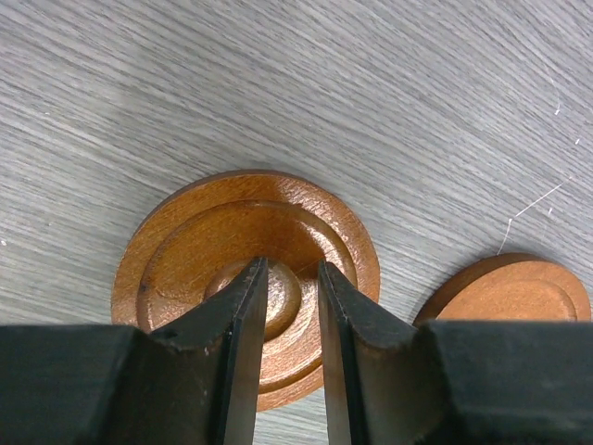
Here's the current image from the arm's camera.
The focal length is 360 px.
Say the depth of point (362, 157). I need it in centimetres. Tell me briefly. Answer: In this image, the depth of point (362, 157) is roughly 15.0 centimetres.
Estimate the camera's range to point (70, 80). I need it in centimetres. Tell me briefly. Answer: In this image, the depth of point (70, 80) is roughly 11.9 centimetres.
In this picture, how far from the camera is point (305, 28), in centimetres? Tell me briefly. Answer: The distance from the camera to point (305, 28) is 13.1 centimetres.
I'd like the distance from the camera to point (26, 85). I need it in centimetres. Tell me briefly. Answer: The camera is separated from point (26, 85) by 11.7 centimetres.
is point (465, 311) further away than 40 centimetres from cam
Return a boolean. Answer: false
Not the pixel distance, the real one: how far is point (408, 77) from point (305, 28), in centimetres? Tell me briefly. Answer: The estimated distance from point (305, 28) to point (408, 77) is 4.6 centimetres.
